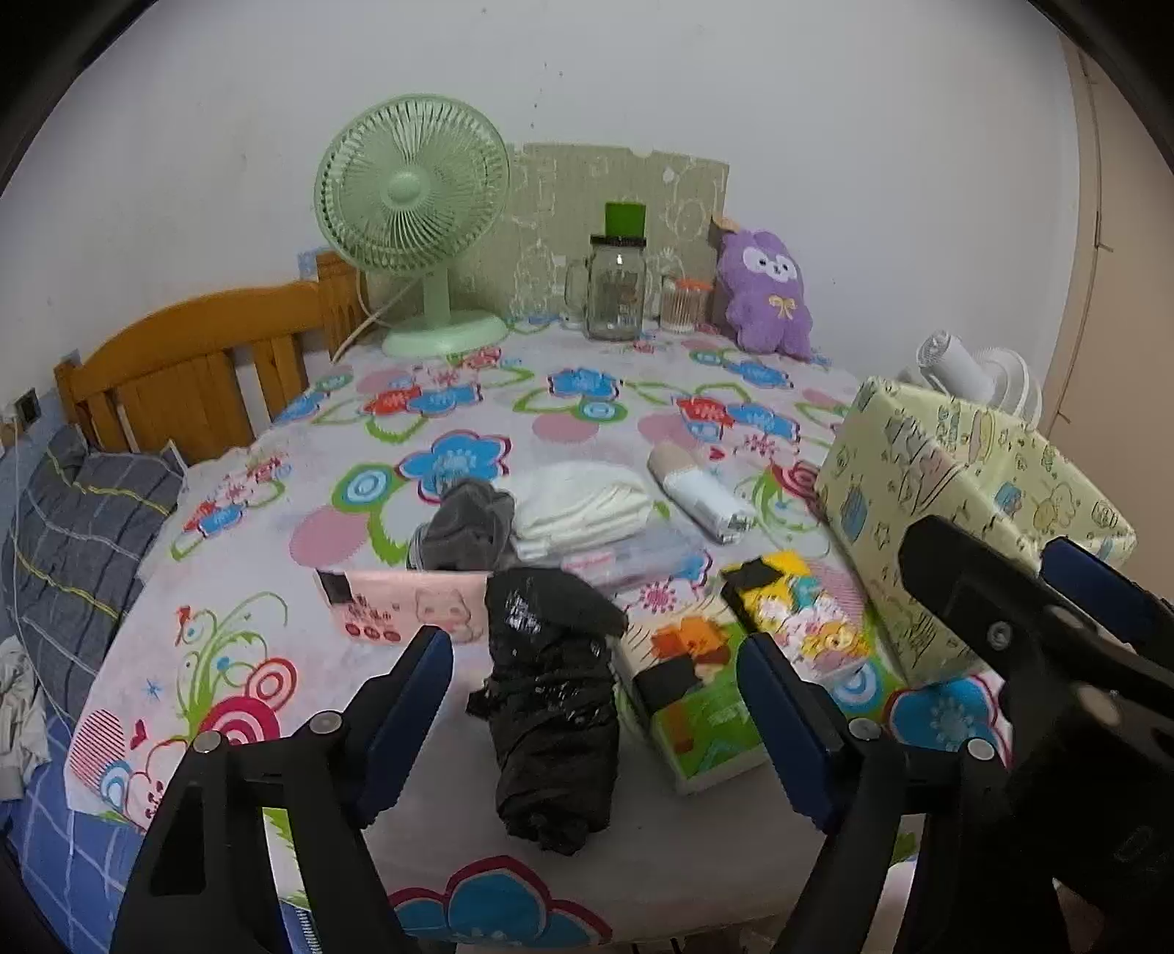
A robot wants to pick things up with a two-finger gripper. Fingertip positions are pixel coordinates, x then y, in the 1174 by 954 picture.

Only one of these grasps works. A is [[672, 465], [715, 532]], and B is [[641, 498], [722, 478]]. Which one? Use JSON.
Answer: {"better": "B", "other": "too_narrow"}

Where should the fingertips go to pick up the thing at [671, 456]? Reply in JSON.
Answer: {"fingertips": [[648, 513], [729, 480]]}

